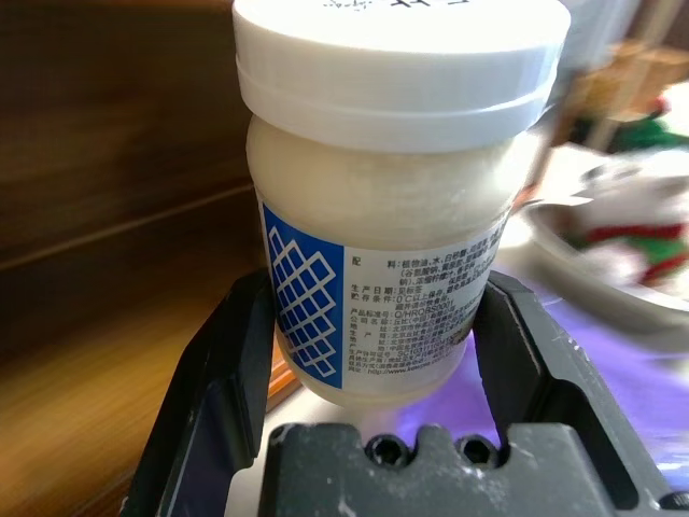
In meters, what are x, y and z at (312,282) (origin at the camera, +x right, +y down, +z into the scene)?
(-0.006, 0.005, 0.080)

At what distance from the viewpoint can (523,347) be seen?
0.258ft

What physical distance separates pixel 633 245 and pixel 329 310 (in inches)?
11.04

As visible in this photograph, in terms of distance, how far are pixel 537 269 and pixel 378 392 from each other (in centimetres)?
22.6

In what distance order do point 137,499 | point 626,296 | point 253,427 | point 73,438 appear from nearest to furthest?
point 137,499 → point 253,427 → point 73,438 → point 626,296

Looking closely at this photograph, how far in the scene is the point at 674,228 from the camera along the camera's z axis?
0.27m

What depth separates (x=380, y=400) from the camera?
3.92 inches

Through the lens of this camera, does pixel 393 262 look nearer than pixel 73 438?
Yes

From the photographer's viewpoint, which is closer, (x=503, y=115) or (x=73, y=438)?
(x=503, y=115)

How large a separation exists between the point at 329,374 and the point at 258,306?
0.074 feet

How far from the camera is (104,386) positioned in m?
0.17

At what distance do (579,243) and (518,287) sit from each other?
0.816ft

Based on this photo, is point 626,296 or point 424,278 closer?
point 424,278

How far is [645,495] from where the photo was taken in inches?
2.20

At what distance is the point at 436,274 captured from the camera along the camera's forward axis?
76mm

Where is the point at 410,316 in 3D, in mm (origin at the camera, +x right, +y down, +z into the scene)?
(13, 11, 82)

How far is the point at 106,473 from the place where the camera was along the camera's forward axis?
0.14m

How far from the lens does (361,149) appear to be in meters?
0.06

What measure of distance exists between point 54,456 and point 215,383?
0.405 feet

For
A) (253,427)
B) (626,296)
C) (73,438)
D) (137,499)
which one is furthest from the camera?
(626,296)

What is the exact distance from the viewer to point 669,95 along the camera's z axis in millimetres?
274

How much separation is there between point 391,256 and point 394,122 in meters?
0.02

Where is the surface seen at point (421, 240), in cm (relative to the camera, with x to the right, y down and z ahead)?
(1.3, -0.3, 7.0)
